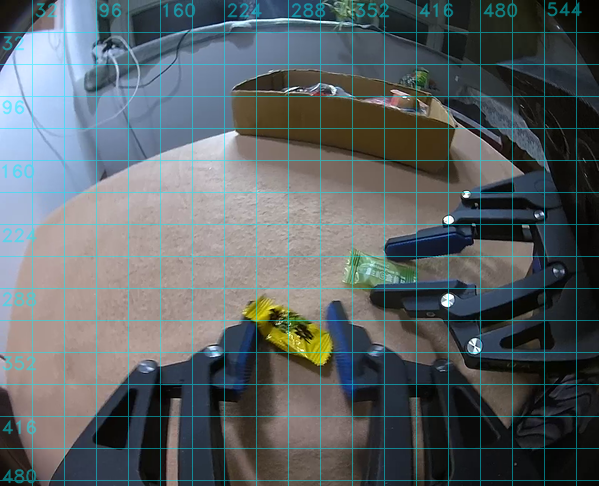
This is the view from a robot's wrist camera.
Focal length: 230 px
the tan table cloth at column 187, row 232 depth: 16.3 centimetres
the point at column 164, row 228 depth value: 16.6 centimetres
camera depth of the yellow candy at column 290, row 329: 10.6 centimetres
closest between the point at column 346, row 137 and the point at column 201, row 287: the point at column 201, row 287
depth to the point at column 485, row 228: 10.2 centimetres
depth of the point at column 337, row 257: 15.1 centimetres
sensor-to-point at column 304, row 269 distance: 14.5 centimetres
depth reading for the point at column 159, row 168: 22.3 centimetres
